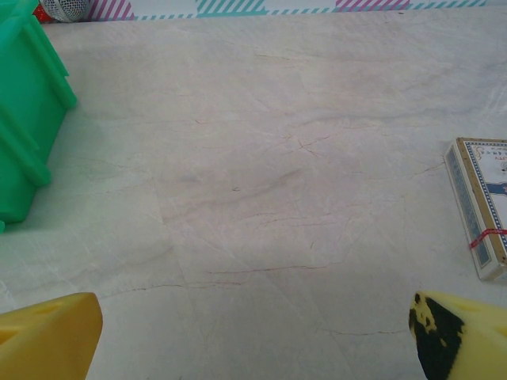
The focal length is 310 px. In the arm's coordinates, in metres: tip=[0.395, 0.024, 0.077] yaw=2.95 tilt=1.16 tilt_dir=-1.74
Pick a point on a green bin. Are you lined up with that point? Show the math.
Green bin: at (37, 96)
Spot straight below the gripper: (262, 358)
Error right in the picture ≈ -0.160 m
Error up in the picture ≈ 0.167 m
Picture right, in the arm's axes = (cos(yaw), sin(yaw)) = (cos(2.95), sin(2.95)) = (-0.982, 0.190)
Picture up, in the arm's axes = (-sin(yaw), cos(yaw)) = (-0.190, -0.982)
Move = error right × picture right + error up × picture up = -0.160 × (-0.982, 0.190) + 0.167 × (-0.190, -0.982) = (0.125, -0.194) m
New position = tip + move = (0.395, 0.024) + (0.125, -0.194) = (0.520, -0.170) m
Length of the move = √(0.125² + (-0.194)²) = 0.231 m
Lined up (within 0.02 m)? 0.231 ≥ 0.02, so no
